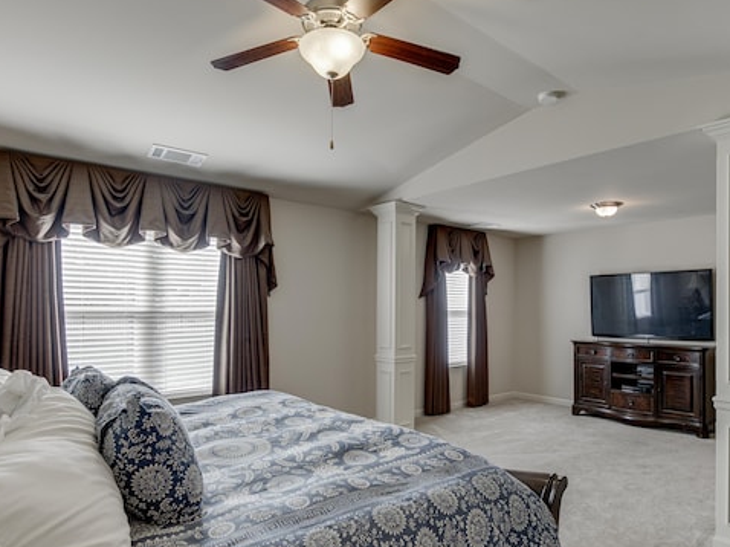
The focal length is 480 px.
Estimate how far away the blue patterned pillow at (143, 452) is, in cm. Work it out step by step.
Edges: (116, 380), (179, 525)
Real size ~ 42.8 cm
Size in pixels = sqrt((179 - 116)**2 + (525 - 380)**2) = 158 px
Distance from the camera = focal length * real size / size in pixels = 480 * 42.8 / 158 = 130.0 cm
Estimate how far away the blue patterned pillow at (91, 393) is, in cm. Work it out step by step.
Edges: (68, 374), (105, 398)
Real size ~ 15.7 cm
Size in pixels = sqrt((105 - 68)**2 + (398 - 374)**2) = 44 px
Distance from the camera = focal length * real size / size in pixels = 480 * 15.7 / 44 = 171.3 cm
